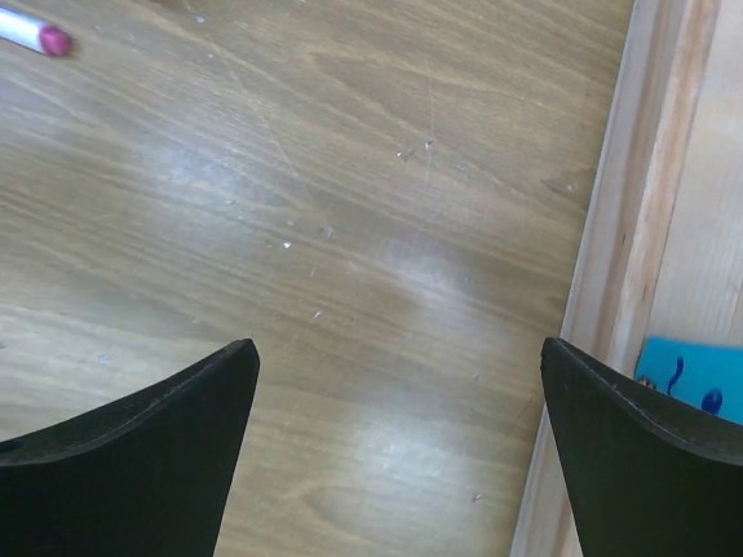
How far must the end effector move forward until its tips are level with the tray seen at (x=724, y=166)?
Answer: 15.2cm
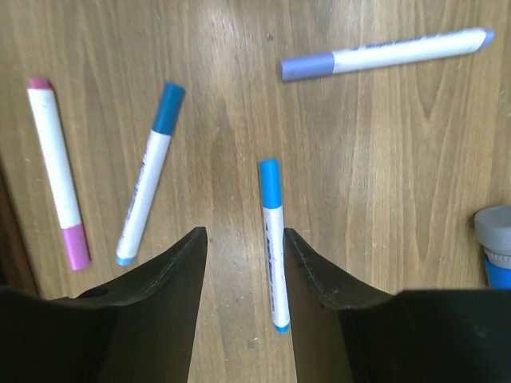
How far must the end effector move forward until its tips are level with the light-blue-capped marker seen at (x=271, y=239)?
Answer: 2.9cm
